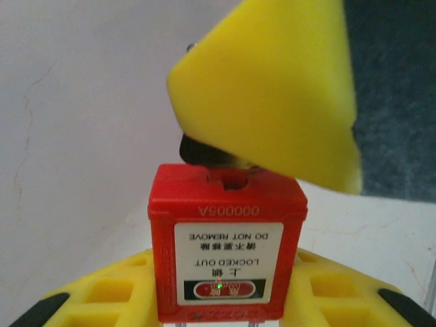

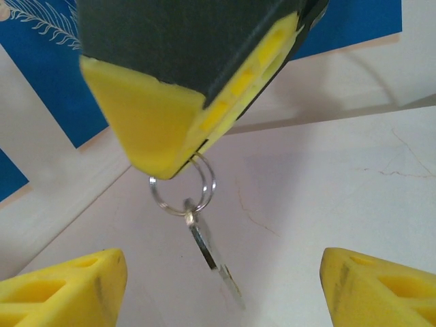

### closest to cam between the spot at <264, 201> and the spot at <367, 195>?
the spot at <367, 195>

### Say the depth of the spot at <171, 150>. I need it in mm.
71 mm

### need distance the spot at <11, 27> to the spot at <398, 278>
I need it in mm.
733 mm

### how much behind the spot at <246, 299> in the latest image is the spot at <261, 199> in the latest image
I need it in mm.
136 mm

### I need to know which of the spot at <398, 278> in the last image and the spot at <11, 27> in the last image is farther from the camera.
the spot at <11, 27> in the last image

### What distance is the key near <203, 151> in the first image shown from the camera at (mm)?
65 mm

